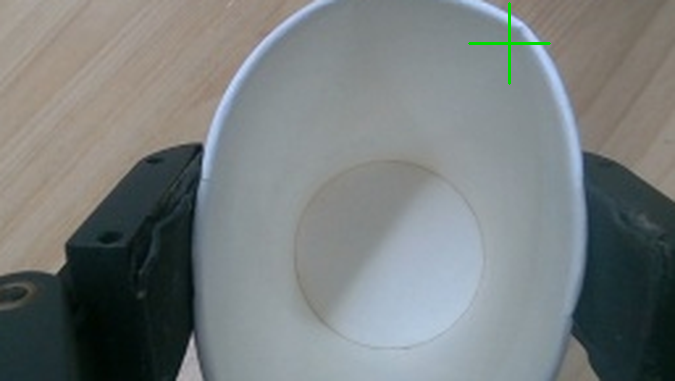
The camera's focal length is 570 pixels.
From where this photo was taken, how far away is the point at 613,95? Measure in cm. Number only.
17.9

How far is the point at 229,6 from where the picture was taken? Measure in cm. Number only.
20.9

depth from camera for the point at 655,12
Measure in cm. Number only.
18.4

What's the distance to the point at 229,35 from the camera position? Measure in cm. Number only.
20.6

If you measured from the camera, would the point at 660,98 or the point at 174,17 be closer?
point at 660,98

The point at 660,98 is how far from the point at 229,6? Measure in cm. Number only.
14.9

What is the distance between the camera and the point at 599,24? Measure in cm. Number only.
18.6

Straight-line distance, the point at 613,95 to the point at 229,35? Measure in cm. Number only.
13.1

